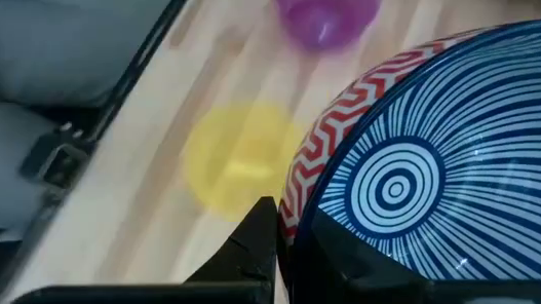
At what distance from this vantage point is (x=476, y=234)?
13.6 centimetres

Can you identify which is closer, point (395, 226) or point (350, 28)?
point (395, 226)

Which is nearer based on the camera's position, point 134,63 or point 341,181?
point 341,181

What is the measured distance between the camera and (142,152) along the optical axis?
0.359 m

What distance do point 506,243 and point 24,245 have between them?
388 mm

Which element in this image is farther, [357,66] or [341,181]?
[357,66]

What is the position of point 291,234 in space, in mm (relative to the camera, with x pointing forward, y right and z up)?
(88, 5, -22)

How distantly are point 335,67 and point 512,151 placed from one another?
11.64 inches

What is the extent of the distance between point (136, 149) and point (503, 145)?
0.329m

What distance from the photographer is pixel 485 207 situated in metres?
0.136

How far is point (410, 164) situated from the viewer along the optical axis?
128 mm

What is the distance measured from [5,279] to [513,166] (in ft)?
1.332

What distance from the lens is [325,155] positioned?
0.081 meters

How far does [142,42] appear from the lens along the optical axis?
0.400 metres

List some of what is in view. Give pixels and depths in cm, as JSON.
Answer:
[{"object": "red-patterned bowl", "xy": [424, 171], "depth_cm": 13.1}]

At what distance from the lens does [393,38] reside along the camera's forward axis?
0.426 m

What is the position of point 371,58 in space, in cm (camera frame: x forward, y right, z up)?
(41.5, 12.3, 11.5)

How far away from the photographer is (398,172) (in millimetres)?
128
